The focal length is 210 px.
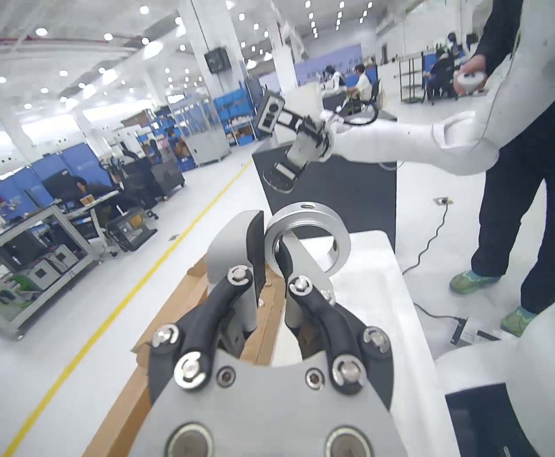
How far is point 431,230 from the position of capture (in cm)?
159.1

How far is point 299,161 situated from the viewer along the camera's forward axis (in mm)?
391

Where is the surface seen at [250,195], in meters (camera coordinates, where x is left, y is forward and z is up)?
(0.411, 3.204, 0.511)

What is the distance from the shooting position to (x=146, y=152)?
170.07 inches

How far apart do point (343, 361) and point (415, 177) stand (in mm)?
2792

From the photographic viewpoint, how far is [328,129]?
1.356 feet

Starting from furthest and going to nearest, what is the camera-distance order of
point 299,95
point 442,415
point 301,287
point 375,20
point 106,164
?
1. point 375,20
2. point 106,164
3. point 299,95
4. point 442,415
5. point 301,287

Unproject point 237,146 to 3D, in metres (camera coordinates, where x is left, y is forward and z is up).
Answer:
(1.289, 6.711, 2.659)

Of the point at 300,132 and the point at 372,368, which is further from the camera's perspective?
the point at 300,132

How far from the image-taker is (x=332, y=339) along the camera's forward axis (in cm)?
6.9

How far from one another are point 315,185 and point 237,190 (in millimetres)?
2528

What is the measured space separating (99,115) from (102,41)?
6.483ft

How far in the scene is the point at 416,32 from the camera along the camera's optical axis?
5261 mm

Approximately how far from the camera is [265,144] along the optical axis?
51.00 inches

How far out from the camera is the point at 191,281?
2.573ft

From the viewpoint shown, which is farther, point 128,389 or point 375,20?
point 375,20

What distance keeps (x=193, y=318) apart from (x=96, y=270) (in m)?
3.364

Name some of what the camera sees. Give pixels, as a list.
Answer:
- silver metal ring [303, 212]
